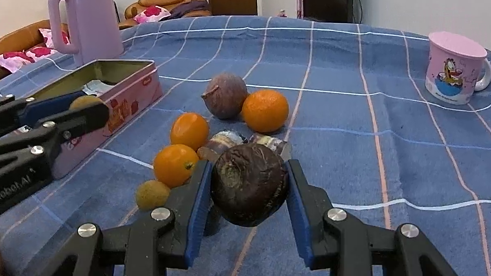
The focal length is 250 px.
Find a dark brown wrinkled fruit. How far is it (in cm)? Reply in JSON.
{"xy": [248, 176], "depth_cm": 10.4}
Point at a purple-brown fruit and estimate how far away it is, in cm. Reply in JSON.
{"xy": [226, 93], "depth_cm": 25.0}
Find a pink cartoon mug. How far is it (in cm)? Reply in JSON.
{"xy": [457, 60], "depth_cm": 24.3}
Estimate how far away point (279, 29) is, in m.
0.46
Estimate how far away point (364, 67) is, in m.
0.39
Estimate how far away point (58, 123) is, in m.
0.12
